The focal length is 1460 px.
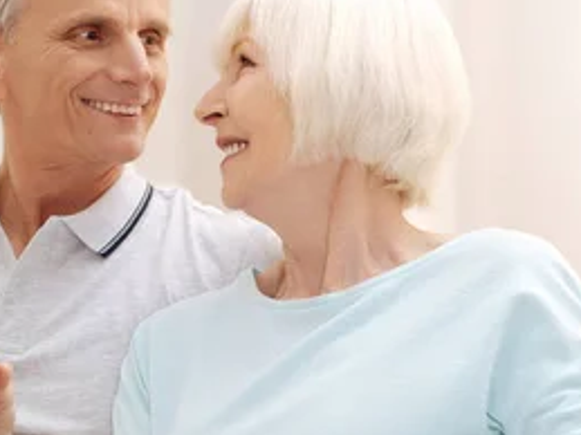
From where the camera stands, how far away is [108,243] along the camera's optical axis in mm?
1807

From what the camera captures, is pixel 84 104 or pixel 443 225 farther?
pixel 443 225

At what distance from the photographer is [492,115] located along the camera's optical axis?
2218mm

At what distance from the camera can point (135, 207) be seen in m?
1.86

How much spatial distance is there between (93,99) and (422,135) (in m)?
0.50

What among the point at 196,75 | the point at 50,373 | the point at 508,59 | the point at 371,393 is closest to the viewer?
the point at 371,393

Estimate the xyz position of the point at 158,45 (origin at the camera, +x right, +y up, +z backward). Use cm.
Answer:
(-18, 23, -197)

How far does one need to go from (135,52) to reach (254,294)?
1.44 ft

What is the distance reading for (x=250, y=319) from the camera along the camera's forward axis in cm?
157

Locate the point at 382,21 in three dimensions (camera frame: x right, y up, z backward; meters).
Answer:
(0.10, 0.21, -1.57)

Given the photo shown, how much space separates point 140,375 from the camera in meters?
1.64

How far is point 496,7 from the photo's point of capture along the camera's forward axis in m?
2.22

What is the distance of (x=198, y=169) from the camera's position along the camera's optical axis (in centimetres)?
271

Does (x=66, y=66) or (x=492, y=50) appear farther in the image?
(x=492, y=50)

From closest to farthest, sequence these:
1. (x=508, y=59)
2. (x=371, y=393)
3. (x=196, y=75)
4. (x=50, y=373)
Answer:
(x=371, y=393), (x=50, y=373), (x=508, y=59), (x=196, y=75)

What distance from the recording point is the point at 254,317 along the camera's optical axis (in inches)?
61.8

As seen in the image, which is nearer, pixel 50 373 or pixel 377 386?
pixel 377 386

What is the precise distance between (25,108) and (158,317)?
1.32ft

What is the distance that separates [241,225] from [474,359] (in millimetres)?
526

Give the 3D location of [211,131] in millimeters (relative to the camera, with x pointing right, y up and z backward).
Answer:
(-143, 157, -2672)

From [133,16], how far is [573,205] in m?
0.70

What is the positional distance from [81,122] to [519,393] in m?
0.74

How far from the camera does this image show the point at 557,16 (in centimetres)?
215
